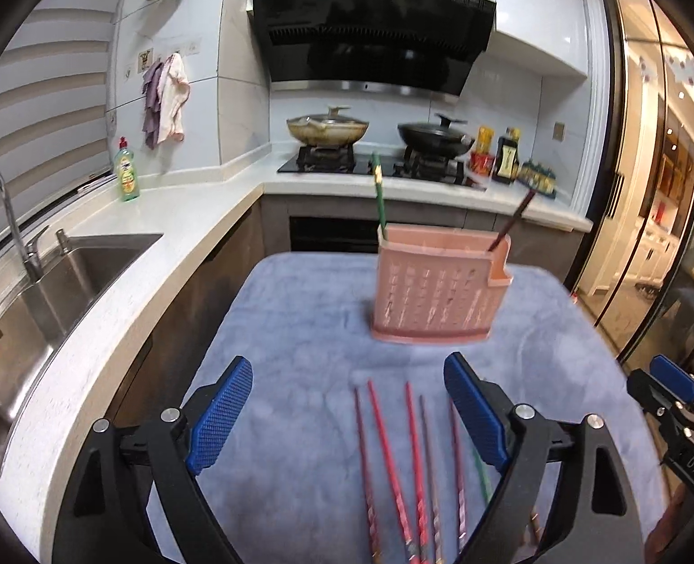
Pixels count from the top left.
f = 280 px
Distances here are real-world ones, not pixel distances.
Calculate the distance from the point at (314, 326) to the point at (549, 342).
~39.4 centimetres.
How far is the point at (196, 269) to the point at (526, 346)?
~60.5 centimetres.
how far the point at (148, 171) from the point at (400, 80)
~111.9 centimetres.
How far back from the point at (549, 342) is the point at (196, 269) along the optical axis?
~11.8 centimetres.
